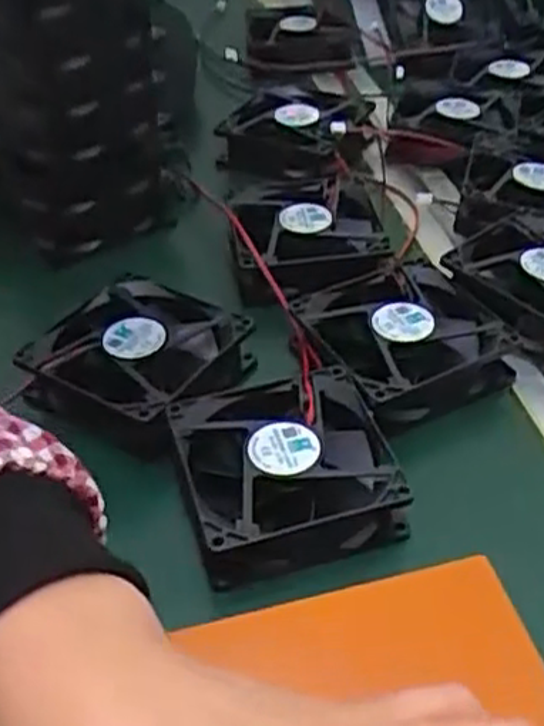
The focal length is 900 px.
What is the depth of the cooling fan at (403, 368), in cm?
41.9
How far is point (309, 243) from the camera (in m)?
0.470
